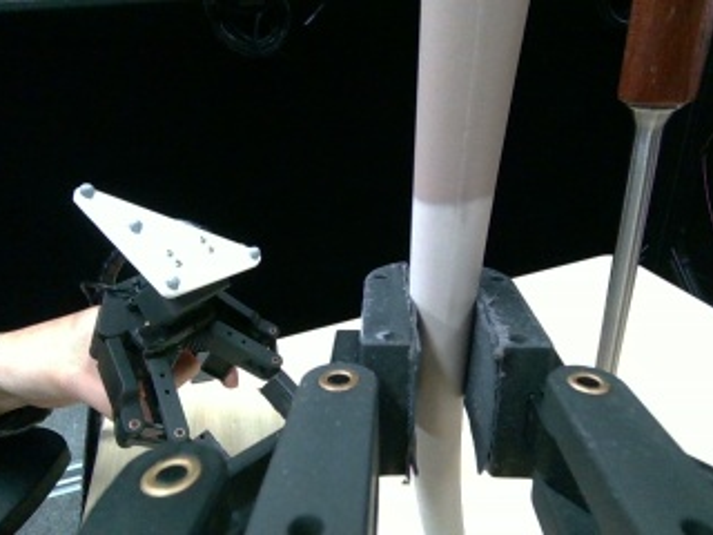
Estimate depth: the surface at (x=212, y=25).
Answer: 883 mm
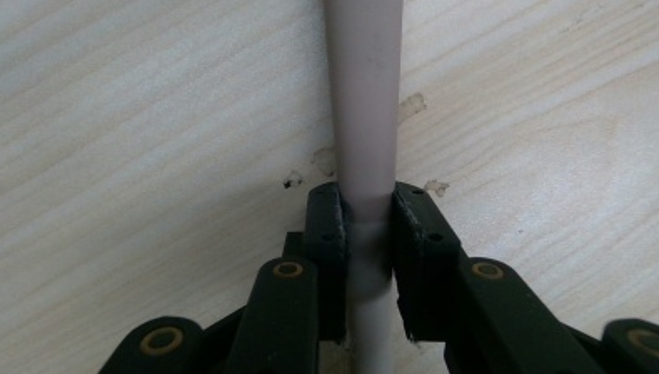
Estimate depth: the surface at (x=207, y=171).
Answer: 111 mm
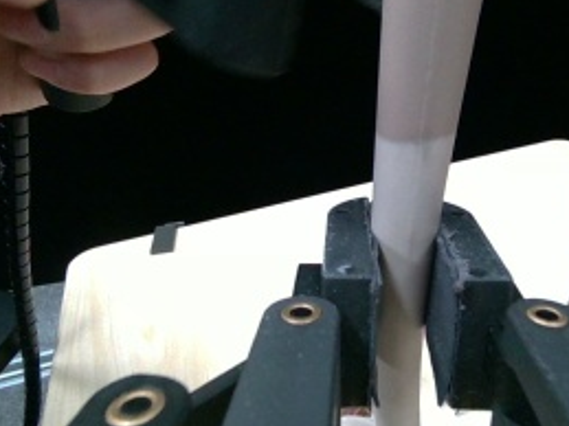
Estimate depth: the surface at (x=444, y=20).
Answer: 63 mm
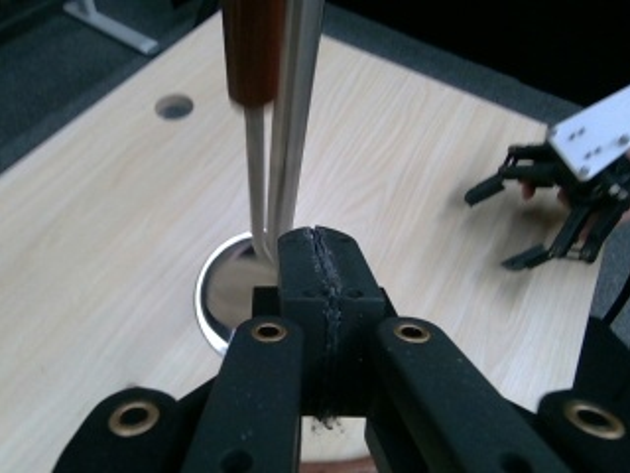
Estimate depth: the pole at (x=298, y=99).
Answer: 207 mm
